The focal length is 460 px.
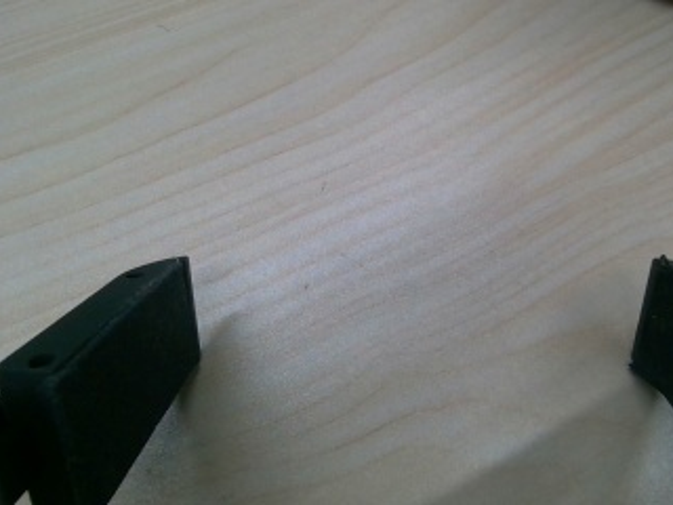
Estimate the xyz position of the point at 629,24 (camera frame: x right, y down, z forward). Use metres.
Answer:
(0.092, -0.072, 0.135)

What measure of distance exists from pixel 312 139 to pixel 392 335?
5.9 centimetres

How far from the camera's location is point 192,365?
97mm

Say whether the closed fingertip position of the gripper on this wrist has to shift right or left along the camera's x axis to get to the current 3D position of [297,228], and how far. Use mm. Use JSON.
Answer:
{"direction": "left", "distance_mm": 29}

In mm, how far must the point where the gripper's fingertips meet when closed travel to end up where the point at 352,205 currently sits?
25

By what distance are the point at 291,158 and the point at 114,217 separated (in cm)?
4.8

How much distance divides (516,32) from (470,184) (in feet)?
0.19

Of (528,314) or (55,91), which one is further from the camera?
(55,91)

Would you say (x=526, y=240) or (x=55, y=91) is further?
(x=55, y=91)

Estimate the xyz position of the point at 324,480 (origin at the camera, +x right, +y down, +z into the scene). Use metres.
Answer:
(-0.002, 0.045, 0.090)

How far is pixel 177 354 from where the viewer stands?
84 millimetres

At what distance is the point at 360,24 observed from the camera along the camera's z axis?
0.470 ft

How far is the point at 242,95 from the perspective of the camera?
13.5cm

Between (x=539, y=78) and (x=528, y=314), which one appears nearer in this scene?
(x=528, y=314)

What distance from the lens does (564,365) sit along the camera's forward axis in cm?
9.4

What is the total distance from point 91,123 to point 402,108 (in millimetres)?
89

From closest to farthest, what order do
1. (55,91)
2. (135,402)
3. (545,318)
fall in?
1. (135,402)
2. (545,318)
3. (55,91)

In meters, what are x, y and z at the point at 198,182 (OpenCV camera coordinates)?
(-0.036, -0.019, 0.124)

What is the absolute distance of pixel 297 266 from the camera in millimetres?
111

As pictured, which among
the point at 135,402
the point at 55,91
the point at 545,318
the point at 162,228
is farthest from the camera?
the point at 55,91

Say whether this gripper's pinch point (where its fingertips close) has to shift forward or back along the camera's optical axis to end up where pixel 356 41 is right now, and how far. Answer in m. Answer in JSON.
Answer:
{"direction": "forward", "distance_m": 0.029}

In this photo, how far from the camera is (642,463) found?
0.276 feet

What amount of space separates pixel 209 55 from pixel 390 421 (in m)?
0.12

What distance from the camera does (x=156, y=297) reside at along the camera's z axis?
78 mm

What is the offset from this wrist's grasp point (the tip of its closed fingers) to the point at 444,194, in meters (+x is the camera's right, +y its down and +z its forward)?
(0.008, -0.021, 0.004)

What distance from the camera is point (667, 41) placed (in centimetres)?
13.1

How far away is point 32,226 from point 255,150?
0.06 m
